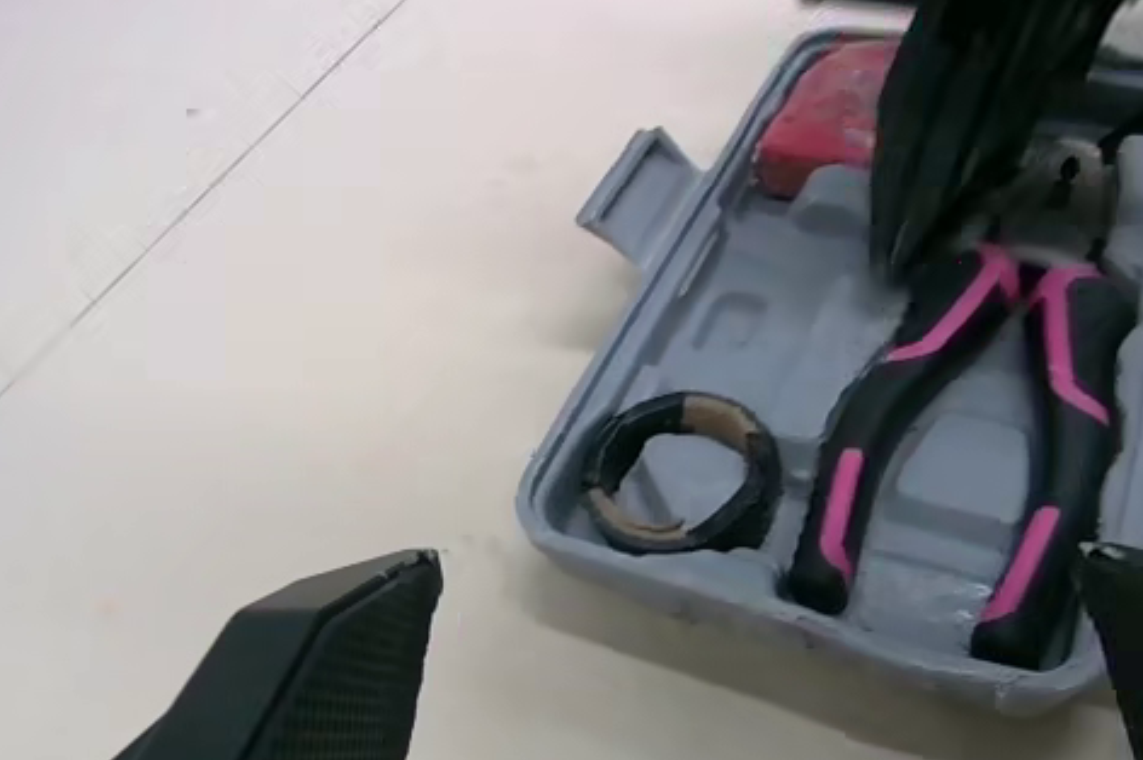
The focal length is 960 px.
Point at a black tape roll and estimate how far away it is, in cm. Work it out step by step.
Position in the image: (686, 412)
Opposite edges: (582, 473), (780, 473)
Span in pixels = 780 - 582 = 198 px
Real span ~ 4.5 cm
Distance = focal length * real span / span in pixels = 960 * 4.5 / 198 = 21.8 cm
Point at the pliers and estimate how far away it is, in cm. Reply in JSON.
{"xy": [1037, 265], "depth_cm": 22.8}
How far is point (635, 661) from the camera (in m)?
0.207
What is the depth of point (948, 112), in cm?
21.4
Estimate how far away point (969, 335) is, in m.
0.219
